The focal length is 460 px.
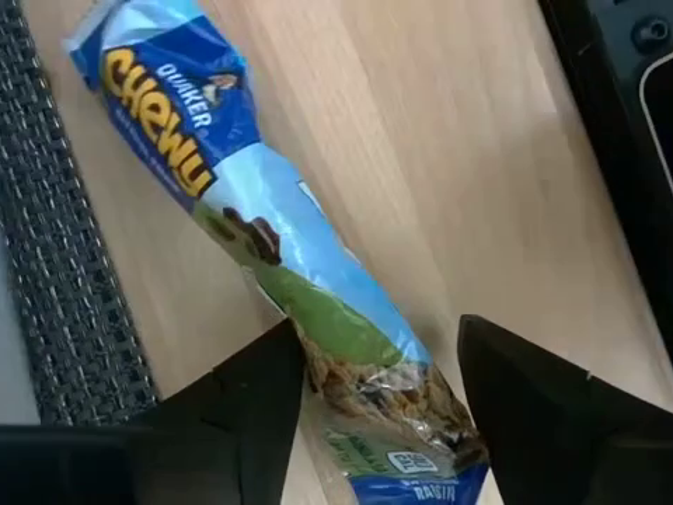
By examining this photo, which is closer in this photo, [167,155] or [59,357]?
[167,155]

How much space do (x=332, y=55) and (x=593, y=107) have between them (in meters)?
0.070

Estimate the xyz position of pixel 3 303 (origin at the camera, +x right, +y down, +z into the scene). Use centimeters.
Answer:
(-8.3, 1.3, 11.0)

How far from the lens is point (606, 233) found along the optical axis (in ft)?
0.399

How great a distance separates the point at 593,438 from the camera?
56 millimetres

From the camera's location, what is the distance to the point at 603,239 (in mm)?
122

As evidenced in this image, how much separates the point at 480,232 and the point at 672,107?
5.1 cm

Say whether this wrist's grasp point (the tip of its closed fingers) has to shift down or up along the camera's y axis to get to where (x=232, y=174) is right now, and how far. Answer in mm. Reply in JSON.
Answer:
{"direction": "up", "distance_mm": 34}

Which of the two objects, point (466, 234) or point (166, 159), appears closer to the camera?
point (166, 159)

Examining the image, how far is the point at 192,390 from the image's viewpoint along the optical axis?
6.7 centimetres

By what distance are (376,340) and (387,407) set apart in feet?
0.045

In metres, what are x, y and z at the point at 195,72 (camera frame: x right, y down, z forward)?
(-0.027, -0.034, 0.086)

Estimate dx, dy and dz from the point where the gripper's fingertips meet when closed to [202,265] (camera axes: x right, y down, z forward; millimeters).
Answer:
(-40, -17, 0)

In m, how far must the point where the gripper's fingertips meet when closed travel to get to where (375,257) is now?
0.020

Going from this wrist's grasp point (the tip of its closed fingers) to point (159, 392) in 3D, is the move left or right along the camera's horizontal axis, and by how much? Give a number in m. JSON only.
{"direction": "left", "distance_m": 0.052}

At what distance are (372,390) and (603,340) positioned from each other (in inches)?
2.73

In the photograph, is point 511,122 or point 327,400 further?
point 511,122

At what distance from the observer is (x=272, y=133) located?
11.6 cm

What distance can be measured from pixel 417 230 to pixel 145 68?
7.3cm

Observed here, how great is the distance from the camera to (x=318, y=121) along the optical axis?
0.389ft

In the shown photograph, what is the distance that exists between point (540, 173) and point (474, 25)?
0.043 meters

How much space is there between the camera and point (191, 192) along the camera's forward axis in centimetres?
8.6

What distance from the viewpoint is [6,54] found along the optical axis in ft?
0.364

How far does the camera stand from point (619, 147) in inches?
4.64

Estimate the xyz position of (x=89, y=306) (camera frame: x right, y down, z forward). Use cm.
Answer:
(-6.2, 1.4, 11.1)
